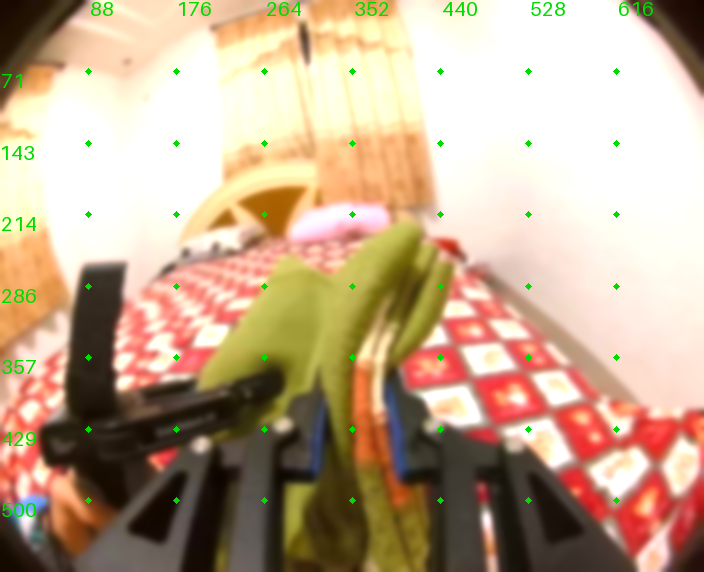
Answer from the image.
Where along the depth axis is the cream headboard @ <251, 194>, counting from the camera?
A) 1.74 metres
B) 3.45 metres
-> A) 1.74 metres
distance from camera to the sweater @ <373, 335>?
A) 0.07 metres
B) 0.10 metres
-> B) 0.10 metres
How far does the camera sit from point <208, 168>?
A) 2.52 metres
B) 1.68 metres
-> B) 1.68 metres
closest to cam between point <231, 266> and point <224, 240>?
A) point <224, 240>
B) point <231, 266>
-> B) point <231, 266>
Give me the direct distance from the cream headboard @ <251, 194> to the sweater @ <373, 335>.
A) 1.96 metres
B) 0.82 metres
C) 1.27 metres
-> A) 1.96 metres
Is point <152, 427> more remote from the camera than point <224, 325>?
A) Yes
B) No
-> B) No
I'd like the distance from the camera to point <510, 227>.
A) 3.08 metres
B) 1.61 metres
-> B) 1.61 metres
